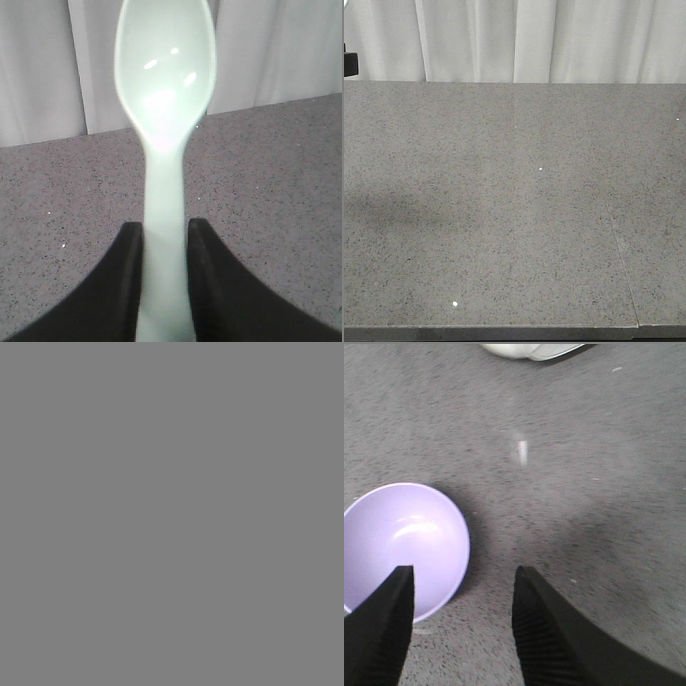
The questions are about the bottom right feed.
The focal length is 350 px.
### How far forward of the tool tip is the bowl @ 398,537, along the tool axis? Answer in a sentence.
In the gripper's forward direction, the gap from the tips to the bowl @ 398,537 measures 22.7 centimeters.

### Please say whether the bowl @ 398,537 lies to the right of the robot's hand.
No

